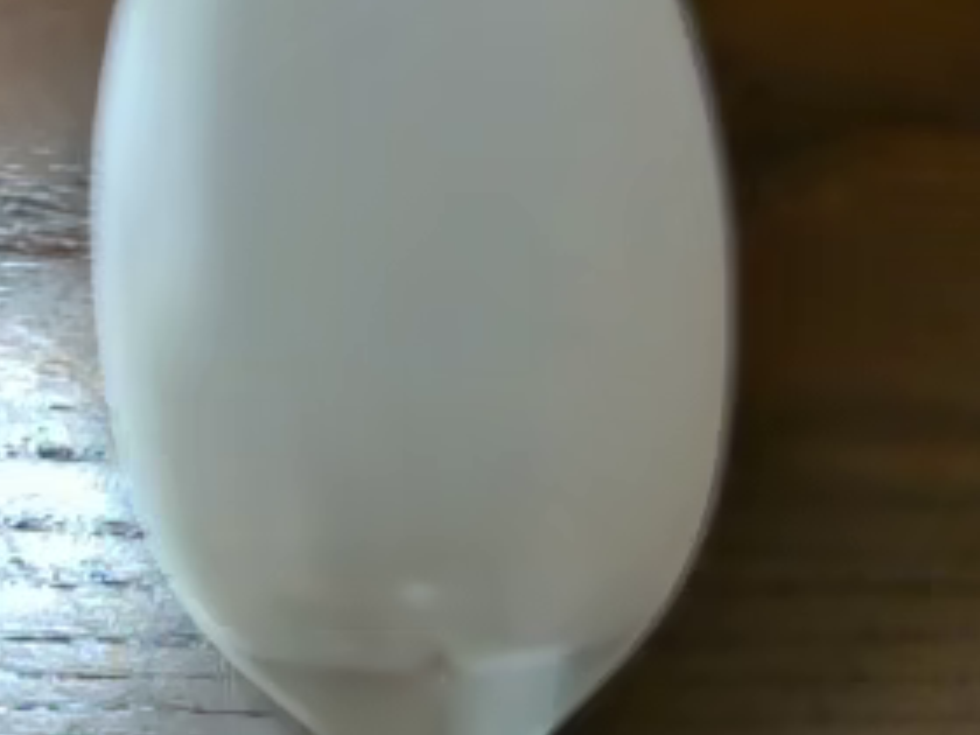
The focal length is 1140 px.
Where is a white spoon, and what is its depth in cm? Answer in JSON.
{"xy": [414, 201], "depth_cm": 6.3}
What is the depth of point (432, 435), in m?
0.069
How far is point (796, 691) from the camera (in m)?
0.084
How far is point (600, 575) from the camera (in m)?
0.074
